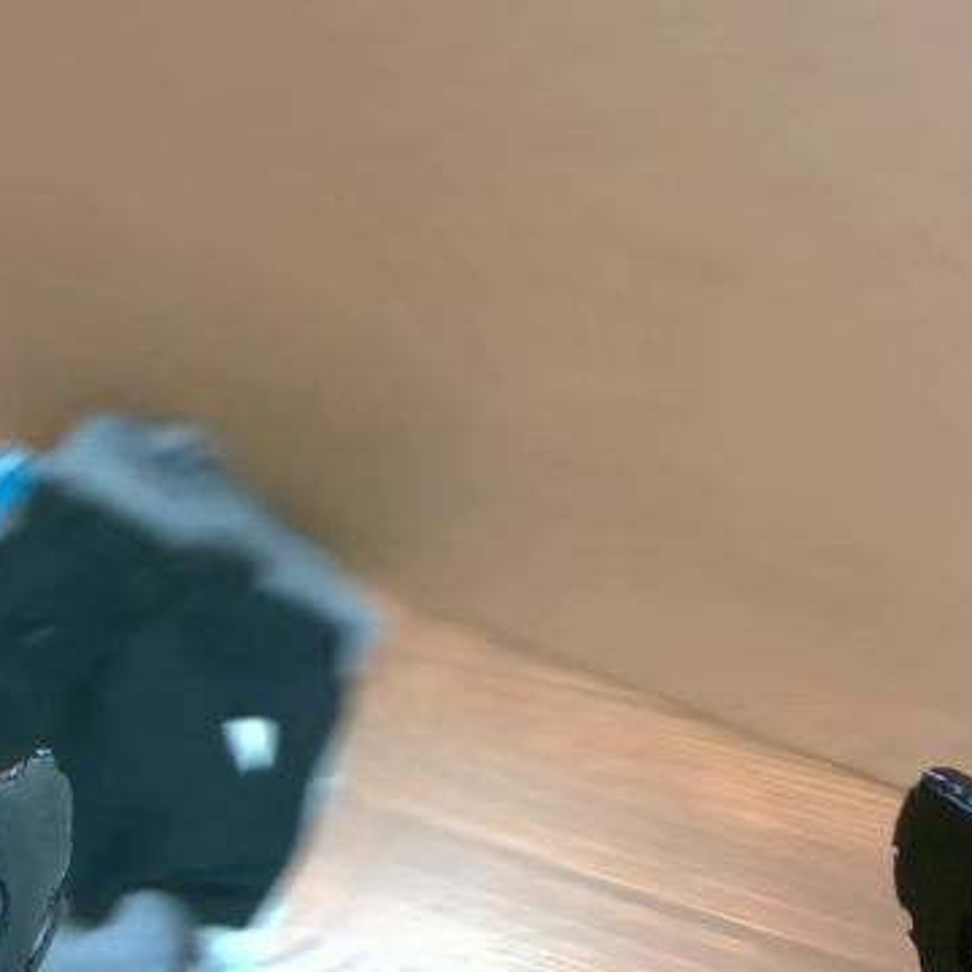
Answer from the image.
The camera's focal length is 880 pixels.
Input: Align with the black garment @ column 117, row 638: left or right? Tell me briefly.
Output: My answer: left.
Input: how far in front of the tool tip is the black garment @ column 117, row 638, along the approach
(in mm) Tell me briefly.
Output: 310 mm forward.
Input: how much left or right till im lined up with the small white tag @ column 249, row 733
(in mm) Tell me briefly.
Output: It comes to 133 mm left.
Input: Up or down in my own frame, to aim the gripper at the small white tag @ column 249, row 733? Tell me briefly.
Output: It's down.
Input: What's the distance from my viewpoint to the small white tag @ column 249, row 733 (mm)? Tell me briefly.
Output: 486 mm from the camera.
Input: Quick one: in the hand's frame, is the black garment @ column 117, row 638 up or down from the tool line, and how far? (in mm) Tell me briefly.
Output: It's 204 mm down.
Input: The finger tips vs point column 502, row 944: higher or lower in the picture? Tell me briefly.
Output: The finger tips are higher in the picture.
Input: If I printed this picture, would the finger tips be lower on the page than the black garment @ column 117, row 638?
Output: Yes.
